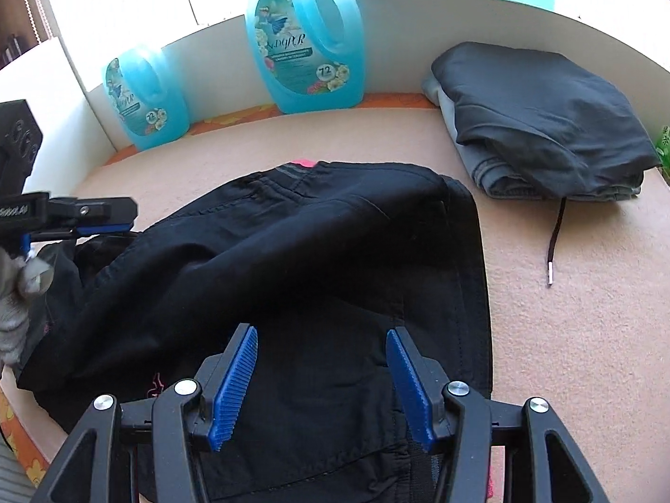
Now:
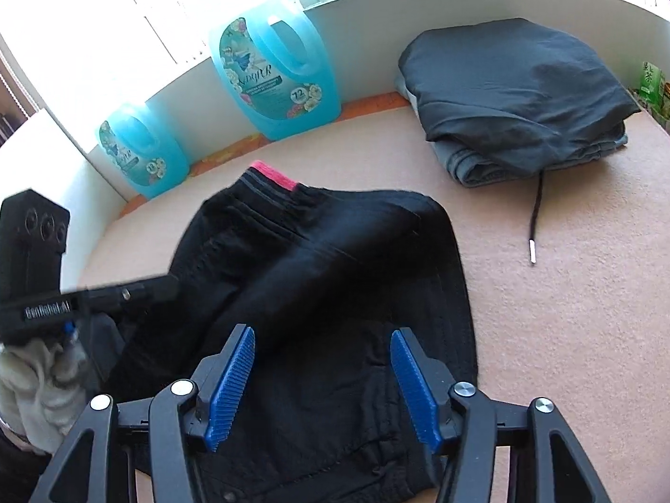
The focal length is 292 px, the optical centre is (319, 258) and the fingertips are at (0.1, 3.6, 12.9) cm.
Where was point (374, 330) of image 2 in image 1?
[382, 324]
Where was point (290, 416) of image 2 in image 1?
[272, 412]
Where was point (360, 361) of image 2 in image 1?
[363, 358]
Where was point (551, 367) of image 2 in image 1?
[560, 391]
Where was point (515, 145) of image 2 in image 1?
[546, 166]
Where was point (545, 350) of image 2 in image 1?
[555, 373]
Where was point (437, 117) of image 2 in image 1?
[476, 120]
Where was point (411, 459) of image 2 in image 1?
[414, 476]
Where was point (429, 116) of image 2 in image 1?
[467, 118]
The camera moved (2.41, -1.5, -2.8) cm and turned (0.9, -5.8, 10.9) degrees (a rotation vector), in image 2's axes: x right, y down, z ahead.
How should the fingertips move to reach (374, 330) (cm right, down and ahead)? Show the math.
In image 1: (382, 324)
Lens distortion: small
Without the rotation = (382, 324) rotated by (-0.9, 5.8, -10.9) degrees = (426, 314)
Shift in x = 426 - 374 = 52 px
Pixels from centre = 426 - 319 = 107 px
Depth = (focal length * move right - pixels from centre * move ahead) / shift = (292 * 2.41 - 107 * (-2.8)) / 52 = (703.72 - (-299.6)) / 52 = 1003.32 / 52 = 19.3 cm
Right of the camera ~ 3.8 cm
Down from the camera ~ 4.9 cm
From the fingertips = (right, down, depth) - fingertips = (3.8, 4.9, 19.3) - (0.1, 3.6, 12.9) = (3.7, 1.3, 6.4) cm
Would closing now pinch that exact spot? no
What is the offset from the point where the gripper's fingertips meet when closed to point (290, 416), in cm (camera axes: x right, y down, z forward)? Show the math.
In image 1: (272, 412)
Lens distortion: large, but it has little effect on this depth
Without the rotation = (272, 412) rotated by (-0.9, 5.8, -10.9) degrees = (332, 420)
Shift in x = 332 - 290 = 42 px
Pixels from centre = 332 - 319 = 13 px
Depth = (focal length * move right - pixels from centre * move ahead) / shift = (292 * 2.41 - 13 * (-2.8)) / 42 = (703.72 - (-36.4)) / 42 = 740.12 / 42 = 17.6 cm
Right of the camera ~ -2.0 cm
Down from the camera ~ 10.7 cm
From the fingertips = (right, down, depth) - fingertips = (-2.0, 10.7, 17.6) - (0.1, 3.6, 12.9) = (-2.1, 7.1, 4.7) cm
Would closing now pinch that exact spot? no
